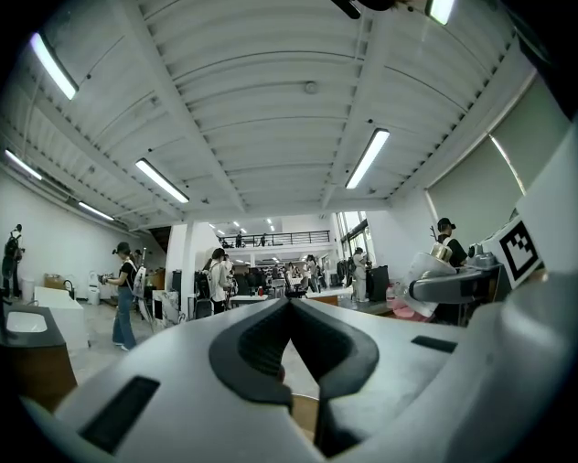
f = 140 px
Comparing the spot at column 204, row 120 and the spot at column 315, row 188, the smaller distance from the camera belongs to the spot at column 204, row 120.
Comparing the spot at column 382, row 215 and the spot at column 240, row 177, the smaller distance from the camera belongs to the spot at column 240, row 177.
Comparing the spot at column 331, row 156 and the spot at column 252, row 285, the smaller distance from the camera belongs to the spot at column 331, row 156.
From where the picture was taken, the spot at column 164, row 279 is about 10.2 ft away.
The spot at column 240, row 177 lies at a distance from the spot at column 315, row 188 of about 5.0 ft.
